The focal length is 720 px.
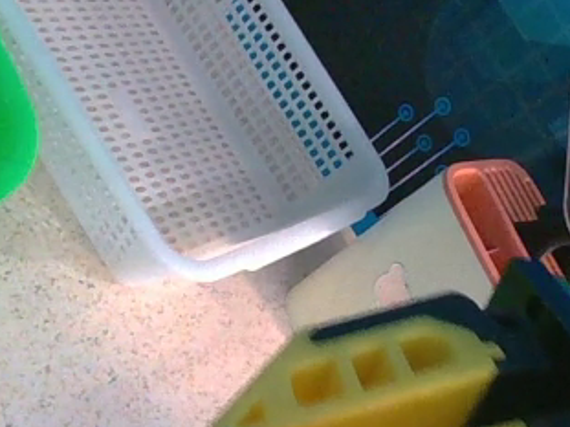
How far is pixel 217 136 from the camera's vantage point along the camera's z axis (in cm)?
67.1

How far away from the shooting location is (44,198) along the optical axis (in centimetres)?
53.6

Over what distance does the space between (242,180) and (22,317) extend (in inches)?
9.60

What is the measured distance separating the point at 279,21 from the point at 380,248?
0.786ft

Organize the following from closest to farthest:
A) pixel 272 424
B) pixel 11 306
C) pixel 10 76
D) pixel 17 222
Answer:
pixel 272 424 → pixel 10 76 → pixel 11 306 → pixel 17 222

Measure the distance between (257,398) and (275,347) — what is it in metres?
0.460

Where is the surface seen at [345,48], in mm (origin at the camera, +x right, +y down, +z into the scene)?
(66, -175, 767)

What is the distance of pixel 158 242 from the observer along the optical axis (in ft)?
1.439

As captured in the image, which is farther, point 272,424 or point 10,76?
point 10,76

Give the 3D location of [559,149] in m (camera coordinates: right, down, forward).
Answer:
(0.254, -0.060, 0.638)

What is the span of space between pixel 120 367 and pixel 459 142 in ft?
1.289

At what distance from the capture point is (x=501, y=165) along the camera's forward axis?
0.551m

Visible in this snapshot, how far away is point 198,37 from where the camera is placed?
69.4 centimetres

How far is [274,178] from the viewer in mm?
668

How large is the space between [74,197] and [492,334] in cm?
41.8

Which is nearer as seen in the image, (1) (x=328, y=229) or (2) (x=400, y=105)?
(1) (x=328, y=229)

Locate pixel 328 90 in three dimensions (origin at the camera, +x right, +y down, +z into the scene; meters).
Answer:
(0.040, -0.107, 0.635)

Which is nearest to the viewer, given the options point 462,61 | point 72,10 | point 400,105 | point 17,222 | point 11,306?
point 11,306

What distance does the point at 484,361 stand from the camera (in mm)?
139

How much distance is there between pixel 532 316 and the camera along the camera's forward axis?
0.512ft

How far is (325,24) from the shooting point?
2.552ft

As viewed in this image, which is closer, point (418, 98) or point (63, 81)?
point (63, 81)

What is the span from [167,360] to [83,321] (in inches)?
2.57
